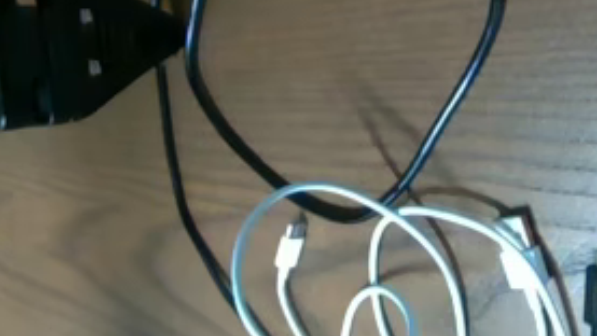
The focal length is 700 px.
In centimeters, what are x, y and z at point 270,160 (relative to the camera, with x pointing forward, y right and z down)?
(32.1, -1.2, -0.4)

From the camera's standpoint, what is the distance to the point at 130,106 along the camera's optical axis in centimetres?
38.5

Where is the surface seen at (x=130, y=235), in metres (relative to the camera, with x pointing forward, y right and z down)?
(0.418, -0.099, 0.040)

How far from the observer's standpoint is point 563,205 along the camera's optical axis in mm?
231

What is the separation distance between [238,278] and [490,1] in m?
0.189

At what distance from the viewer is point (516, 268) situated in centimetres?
24.8

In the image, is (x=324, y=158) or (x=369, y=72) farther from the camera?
(x=324, y=158)

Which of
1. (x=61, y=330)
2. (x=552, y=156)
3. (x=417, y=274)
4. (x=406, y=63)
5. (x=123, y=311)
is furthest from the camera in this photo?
(x=61, y=330)

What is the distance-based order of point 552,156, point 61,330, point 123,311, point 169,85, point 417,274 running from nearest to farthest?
point 552,156, point 417,274, point 169,85, point 123,311, point 61,330

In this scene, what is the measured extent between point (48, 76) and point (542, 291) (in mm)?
198

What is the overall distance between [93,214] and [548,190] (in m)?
0.297

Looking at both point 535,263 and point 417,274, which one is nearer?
point 535,263

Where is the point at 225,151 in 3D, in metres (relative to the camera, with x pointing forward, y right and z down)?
(0.341, -0.035, -0.008)

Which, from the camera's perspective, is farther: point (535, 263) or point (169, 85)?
point (169, 85)

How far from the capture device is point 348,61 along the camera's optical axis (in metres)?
0.276

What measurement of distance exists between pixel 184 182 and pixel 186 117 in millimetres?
36

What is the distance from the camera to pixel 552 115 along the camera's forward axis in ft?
0.740

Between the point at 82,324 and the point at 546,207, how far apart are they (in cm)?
35.5

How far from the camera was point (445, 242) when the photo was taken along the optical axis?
0.879 feet

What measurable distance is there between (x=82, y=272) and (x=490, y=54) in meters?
0.331

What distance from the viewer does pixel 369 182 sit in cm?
28.5

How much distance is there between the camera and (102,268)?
17.71 inches

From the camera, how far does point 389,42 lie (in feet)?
0.857
